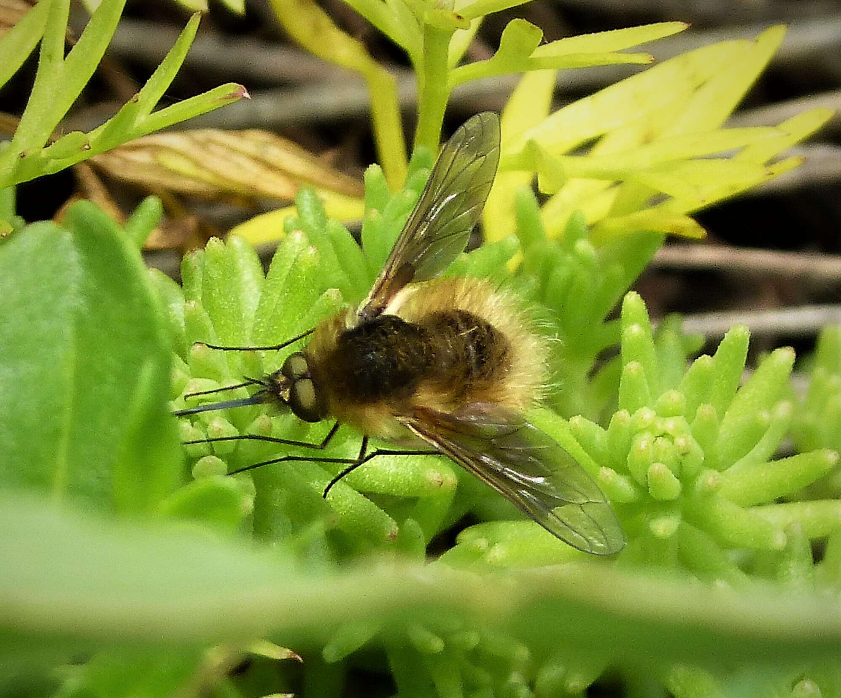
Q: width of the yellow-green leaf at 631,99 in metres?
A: 0.002 meters
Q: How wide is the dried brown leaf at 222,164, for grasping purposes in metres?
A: 0.003 meters
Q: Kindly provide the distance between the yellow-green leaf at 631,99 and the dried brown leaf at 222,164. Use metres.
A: 0.018 meters
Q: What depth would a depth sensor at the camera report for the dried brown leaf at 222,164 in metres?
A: 0.062 meters
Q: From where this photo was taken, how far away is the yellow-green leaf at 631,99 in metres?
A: 0.061 meters
